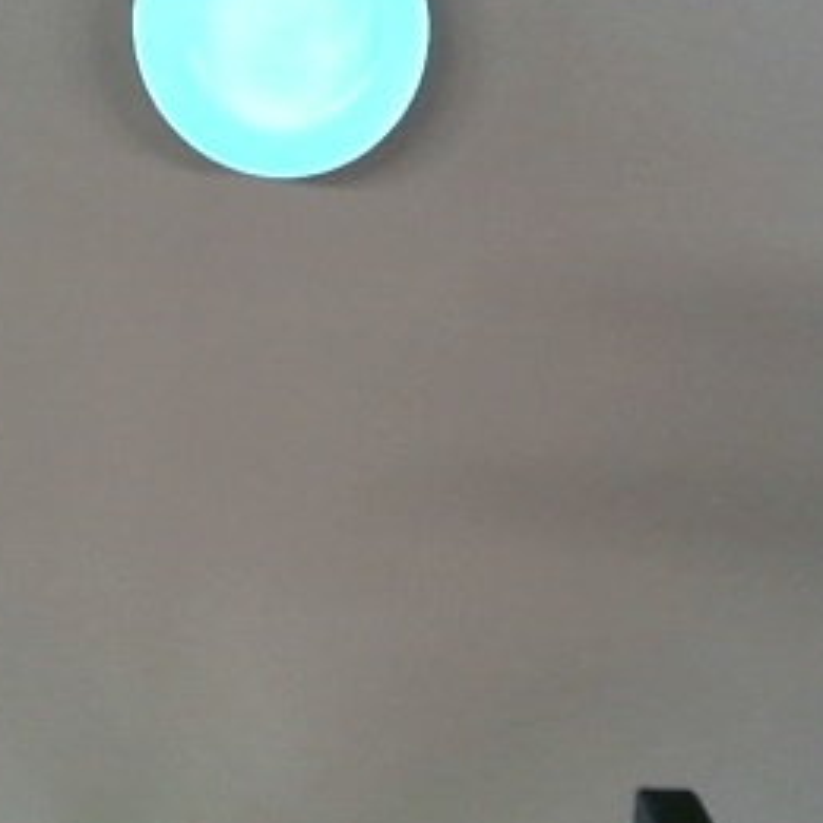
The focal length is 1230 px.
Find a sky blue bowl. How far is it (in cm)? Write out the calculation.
Pixel: (276, 1)
Edge pixels: (134, 25), (428, 25)
Apparent size = 428 - 134 = 294 px
Actual size: about 12.4 cm
Distance = focal length * actual size / apparent size = 1230 * 12.4 / 294 = 51.9 cm
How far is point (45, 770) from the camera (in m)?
0.664
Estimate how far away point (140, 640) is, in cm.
63.8
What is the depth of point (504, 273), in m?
0.575
